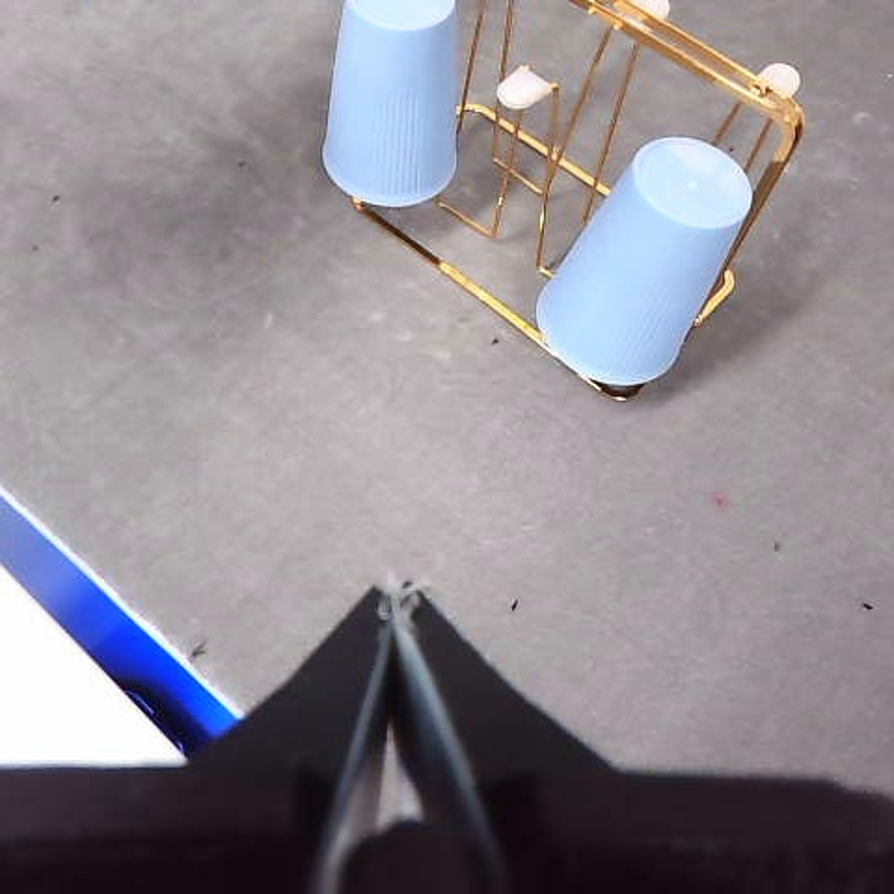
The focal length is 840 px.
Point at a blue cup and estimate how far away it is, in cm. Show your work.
Location: (390, 153)
Edges: (331, 99), (455, 105)
Apparent size = sqrt((455 - 331)^2 + (105 - 99)^2) = 124 px
Actual size: about 6.7 cm
Depth = focal length * actual size / apparent size = 840 * 6.7 / 124 = 45.4 cm
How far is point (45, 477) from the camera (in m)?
0.46
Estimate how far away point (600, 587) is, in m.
0.44
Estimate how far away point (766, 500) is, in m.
0.47
